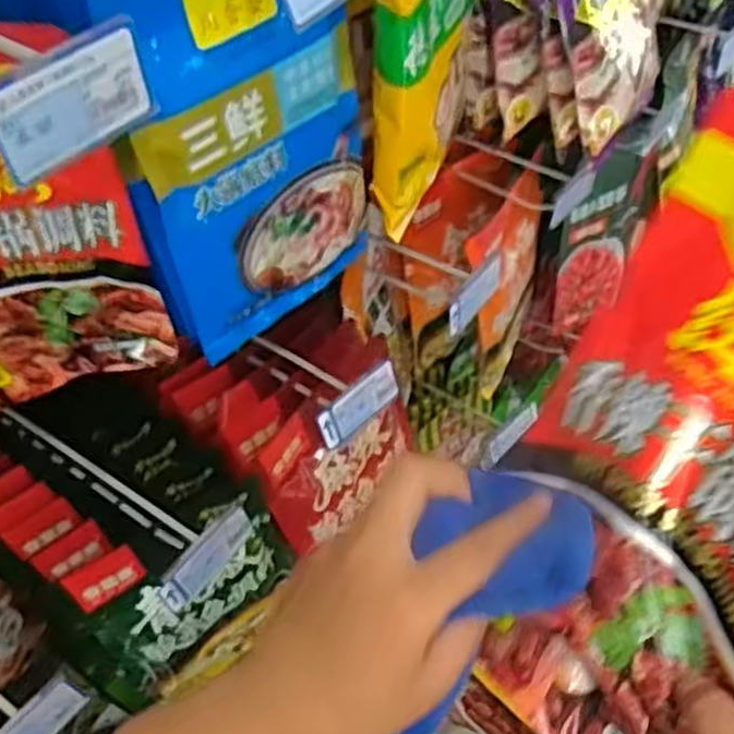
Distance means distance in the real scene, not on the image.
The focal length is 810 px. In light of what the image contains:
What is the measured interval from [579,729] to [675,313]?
18.2 centimetres

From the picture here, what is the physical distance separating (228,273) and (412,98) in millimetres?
195

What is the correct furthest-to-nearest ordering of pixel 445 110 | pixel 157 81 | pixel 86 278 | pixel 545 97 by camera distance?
pixel 545 97
pixel 445 110
pixel 86 278
pixel 157 81

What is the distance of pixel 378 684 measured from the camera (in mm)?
284

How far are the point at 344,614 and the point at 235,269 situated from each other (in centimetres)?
40.3

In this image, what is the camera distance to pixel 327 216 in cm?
69.8

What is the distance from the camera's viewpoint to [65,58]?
38.2 centimetres

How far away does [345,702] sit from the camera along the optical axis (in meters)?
0.28

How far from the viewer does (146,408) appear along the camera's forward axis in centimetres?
80.5

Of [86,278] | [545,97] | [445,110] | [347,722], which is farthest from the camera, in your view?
[545,97]

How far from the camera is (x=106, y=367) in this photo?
0.66 metres

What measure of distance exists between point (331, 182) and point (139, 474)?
321 millimetres

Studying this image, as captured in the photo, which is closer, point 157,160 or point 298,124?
point 157,160

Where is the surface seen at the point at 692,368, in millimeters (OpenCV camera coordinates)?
(129, 1, 312)

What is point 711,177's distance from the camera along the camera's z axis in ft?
1.08

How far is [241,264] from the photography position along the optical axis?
2.133ft

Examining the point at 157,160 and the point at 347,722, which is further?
the point at 157,160

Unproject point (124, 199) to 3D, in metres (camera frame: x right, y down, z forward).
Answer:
(-0.161, -0.107, 0.597)

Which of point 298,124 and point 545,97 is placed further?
point 545,97

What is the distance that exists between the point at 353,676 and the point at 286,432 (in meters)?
0.50

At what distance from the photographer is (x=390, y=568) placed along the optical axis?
0.955ft

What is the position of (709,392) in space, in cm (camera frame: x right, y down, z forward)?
(13.4, 1.1, 30.7)

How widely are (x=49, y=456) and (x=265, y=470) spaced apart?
0.638ft
